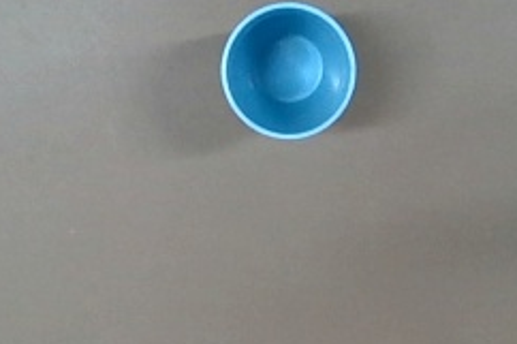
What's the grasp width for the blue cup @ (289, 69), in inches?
3.4 inches
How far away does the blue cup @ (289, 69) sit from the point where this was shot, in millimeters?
564 millimeters
